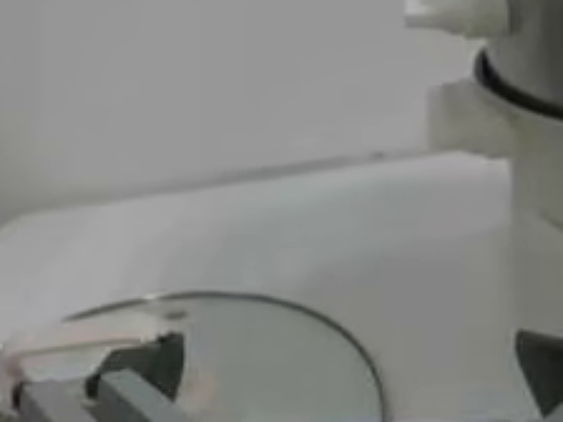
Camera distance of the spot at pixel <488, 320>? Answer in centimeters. 47.9 cm
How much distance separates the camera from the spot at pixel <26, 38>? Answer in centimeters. 71.2 cm
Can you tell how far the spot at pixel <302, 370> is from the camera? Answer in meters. 0.461 m
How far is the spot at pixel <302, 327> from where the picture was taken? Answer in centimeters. 50.0 cm
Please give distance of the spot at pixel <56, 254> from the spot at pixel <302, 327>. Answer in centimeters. 25.8 cm
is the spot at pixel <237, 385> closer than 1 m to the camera yes
